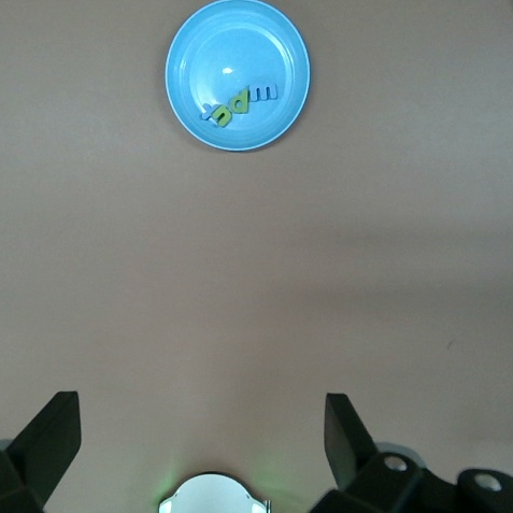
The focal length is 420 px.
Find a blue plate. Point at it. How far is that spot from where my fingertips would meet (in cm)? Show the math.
Where the fingertips would meet: at (202, 417), depth ~ 16.4 cm
Blue plate: at (238, 67), depth ~ 58.9 cm
Ahead = object depth - fingertip depth = 58.9 - 16.4 = 42.5 cm
Right of the fingertips ~ 2.5 cm
Down from the fingertips ~ -33.5 cm
Distance = sqrt(ahead**2 + right**2 + down**2) = sqrt(42.5**2 + 2.5**2 + (-33.5)**2) = 54.2 cm
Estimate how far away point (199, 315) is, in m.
0.669
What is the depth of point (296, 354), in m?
0.678
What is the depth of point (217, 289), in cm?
66.0
